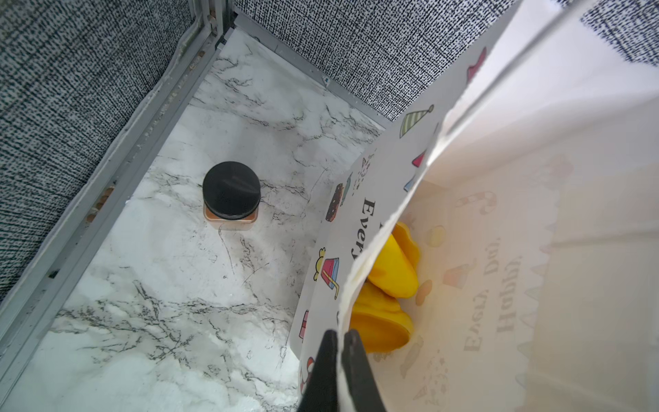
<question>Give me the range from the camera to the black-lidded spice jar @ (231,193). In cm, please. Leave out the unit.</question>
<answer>18.0</answer>
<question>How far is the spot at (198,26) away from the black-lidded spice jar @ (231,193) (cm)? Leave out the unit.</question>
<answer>31.2</answer>
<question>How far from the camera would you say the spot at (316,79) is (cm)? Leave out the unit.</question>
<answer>36.6</answer>
